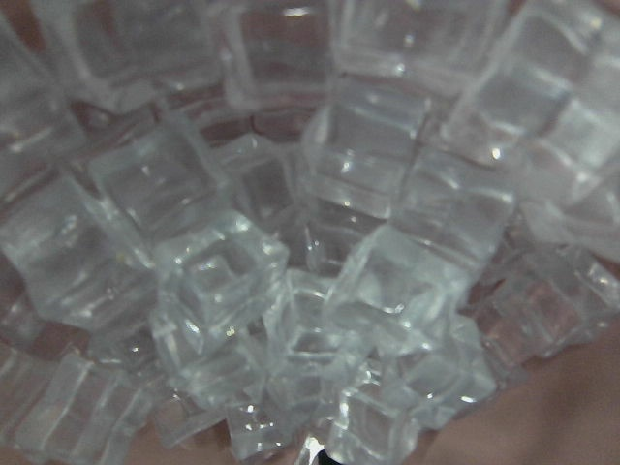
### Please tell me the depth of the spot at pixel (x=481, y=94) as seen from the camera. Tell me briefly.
About 10.2 cm from the camera.

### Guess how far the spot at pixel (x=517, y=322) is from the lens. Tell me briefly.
Looks like 13.8 cm.

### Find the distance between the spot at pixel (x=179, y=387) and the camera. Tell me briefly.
Somewhere near 12.7 cm.

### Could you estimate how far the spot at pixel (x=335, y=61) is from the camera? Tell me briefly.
Estimated at 10.5 cm.

